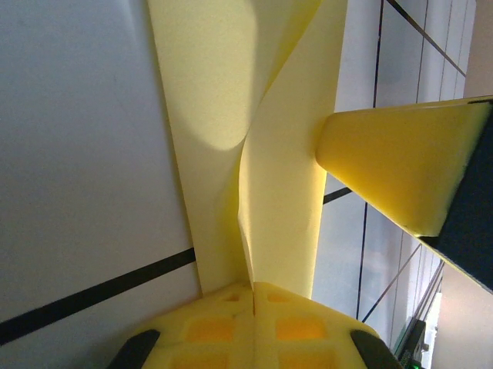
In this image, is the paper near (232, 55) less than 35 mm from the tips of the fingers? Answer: no
